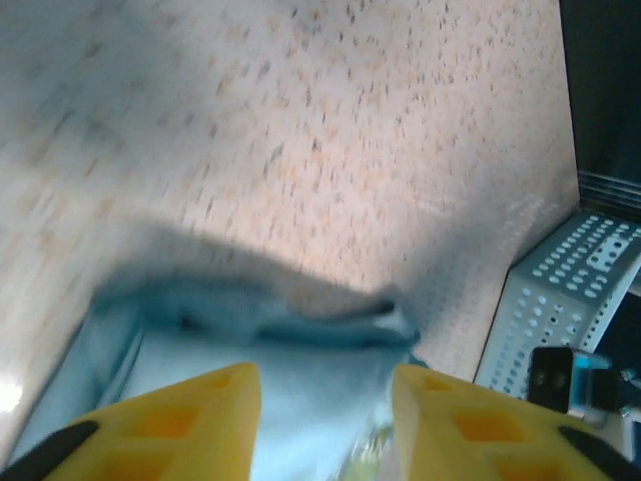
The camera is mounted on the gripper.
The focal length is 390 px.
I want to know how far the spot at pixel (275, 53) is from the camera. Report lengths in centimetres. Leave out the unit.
12.3
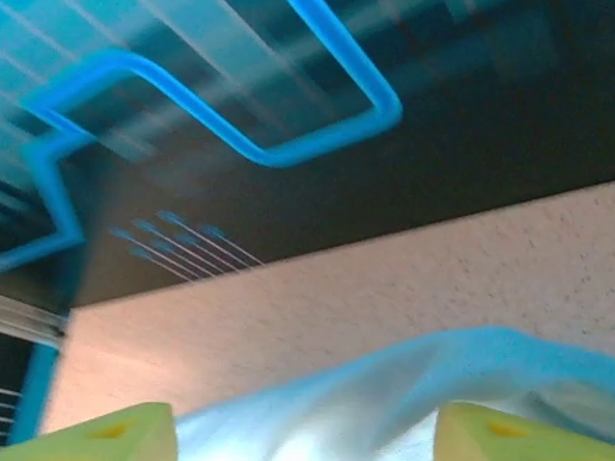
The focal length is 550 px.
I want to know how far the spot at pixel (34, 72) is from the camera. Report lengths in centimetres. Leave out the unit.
35.6
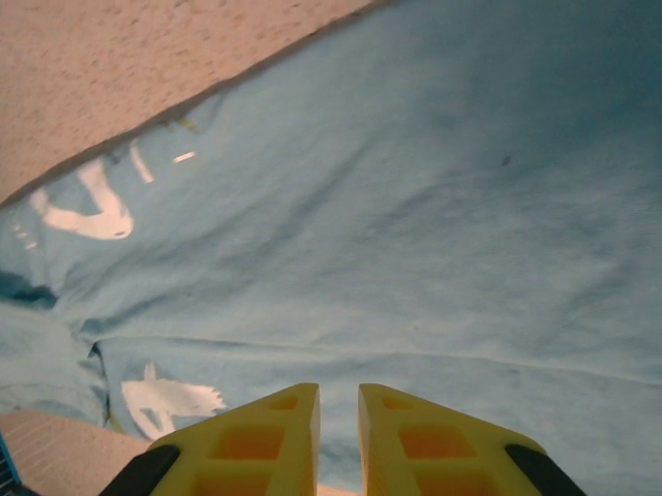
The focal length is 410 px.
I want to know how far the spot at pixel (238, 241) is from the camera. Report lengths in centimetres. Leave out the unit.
21.2
